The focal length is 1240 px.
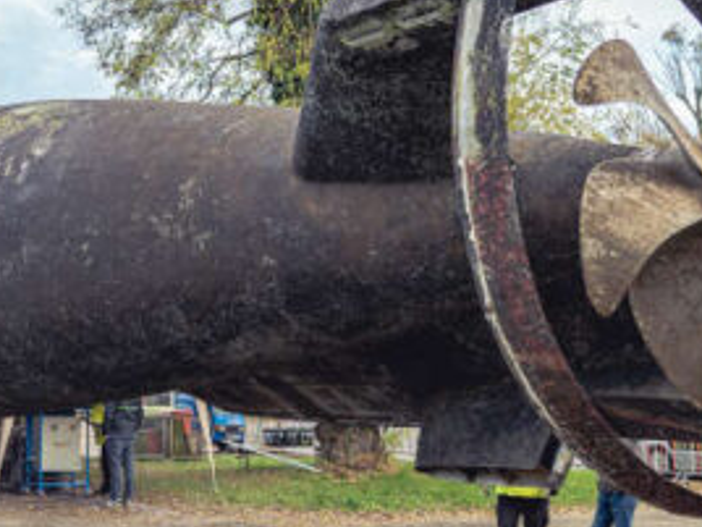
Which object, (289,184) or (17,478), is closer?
(289,184)

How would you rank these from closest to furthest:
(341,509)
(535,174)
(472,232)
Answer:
(472,232), (535,174), (341,509)

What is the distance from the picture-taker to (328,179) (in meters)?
6.87

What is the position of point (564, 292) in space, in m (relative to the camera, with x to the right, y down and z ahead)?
(1.09, 0.15, 6.60)

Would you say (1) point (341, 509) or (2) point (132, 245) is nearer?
(2) point (132, 245)

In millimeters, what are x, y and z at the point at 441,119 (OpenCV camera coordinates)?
(452, -737, 6495)

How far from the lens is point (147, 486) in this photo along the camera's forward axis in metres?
20.6

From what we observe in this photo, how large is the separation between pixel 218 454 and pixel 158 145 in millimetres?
21894

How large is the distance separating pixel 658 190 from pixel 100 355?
3.64m

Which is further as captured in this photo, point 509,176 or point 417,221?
point 417,221

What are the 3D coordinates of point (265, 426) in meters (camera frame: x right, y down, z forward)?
(-2.44, 4.64, 35.30)

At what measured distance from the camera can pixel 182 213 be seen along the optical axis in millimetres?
7200

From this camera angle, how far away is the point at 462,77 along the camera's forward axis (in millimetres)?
5031

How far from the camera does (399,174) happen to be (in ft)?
22.2

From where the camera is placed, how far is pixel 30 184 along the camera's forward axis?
7766 mm

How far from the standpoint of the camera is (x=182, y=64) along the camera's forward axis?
2161 centimetres

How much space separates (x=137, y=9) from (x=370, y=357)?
1516 centimetres

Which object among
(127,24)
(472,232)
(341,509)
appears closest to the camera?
(472,232)

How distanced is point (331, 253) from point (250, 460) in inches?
762

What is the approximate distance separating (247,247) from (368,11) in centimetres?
175

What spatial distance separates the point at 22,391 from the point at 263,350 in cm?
199

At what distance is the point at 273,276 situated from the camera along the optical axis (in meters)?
6.98

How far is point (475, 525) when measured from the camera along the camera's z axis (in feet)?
54.1
